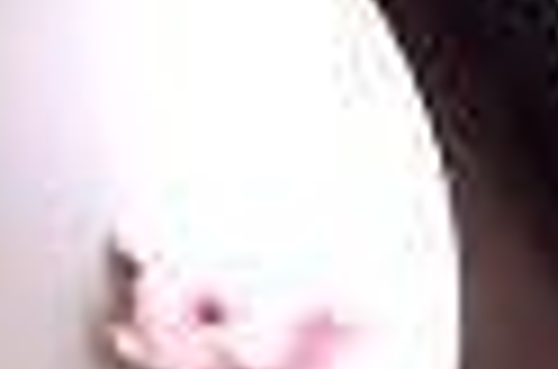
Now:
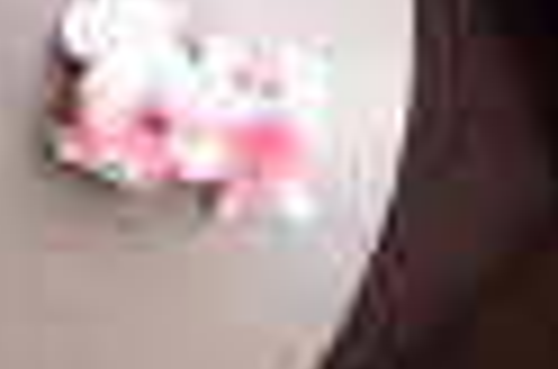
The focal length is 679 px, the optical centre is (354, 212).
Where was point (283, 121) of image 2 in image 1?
[337, 308]
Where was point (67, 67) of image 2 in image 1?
[124, 268]
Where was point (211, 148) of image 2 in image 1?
[269, 338]
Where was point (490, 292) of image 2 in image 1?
out of view
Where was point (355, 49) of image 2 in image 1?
[398, 240]
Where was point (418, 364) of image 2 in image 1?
out of view
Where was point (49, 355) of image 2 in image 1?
out of view
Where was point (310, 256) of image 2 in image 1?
out of view
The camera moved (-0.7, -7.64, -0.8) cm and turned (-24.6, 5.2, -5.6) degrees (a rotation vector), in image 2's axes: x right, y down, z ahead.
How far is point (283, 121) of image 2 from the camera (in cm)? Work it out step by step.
Same point in image 1: (337, 308)
Lens distortion: small
Corrected for the turn = (337, 308) rotated by (24.6, -5.2, 5.6) degrees = (278, 5)
Shift in y = 5 - 121 = -116 px
Pixels from centre = 5 - 212 = -207 px
Depth = (focal length × move down - pixels from centre × move ahead) / shift = (679 × (-7.64) - (-207) × (-0.8)) / (-116) = (-5187.56 - 165.6) / (-116) = -5353.16 / (-116) = 46.1 cm
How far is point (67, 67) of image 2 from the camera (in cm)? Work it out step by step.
Same point in image 1: (124, 268)
Lens distortion: too large to triangulate
Estimated depth ≈ 42.7 cm
